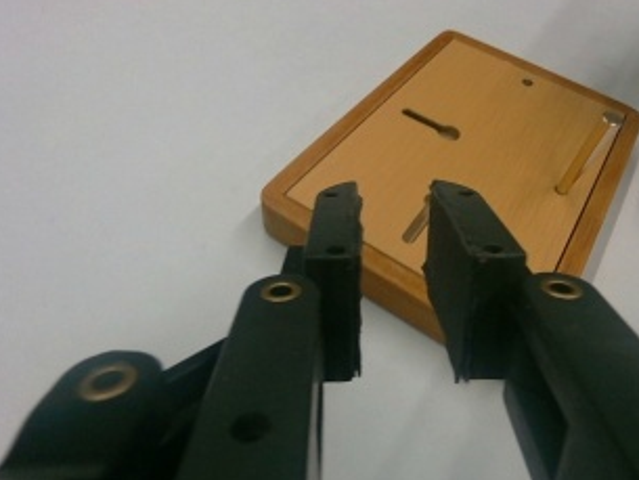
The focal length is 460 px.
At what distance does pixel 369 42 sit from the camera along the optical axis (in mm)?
290

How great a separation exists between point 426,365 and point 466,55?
0.179 m

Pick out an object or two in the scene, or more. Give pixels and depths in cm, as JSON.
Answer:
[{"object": "board", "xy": [487, 137], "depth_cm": 21.0}]

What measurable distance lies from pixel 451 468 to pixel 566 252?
94 millimetres

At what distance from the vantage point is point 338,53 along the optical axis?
0.282m

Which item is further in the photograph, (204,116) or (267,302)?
(204,116)

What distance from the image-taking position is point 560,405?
57 millimetres

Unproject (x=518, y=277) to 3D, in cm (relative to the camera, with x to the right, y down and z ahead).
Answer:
(3.5, 0.7, 7.6)

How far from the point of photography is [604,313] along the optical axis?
65mm

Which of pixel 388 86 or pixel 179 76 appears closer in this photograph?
pixel 388 86

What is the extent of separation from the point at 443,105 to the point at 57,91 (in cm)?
19.9

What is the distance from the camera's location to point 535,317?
0.066 metres

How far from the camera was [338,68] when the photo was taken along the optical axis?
0.272 m

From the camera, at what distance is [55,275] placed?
183 millimetres

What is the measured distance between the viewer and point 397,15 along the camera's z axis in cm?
31.3

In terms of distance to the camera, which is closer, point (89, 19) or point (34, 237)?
point (34, 237)

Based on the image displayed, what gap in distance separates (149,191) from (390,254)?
0.112m

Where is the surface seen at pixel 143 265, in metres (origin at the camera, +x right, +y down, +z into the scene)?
(-0.069, 0.010, 0.187)
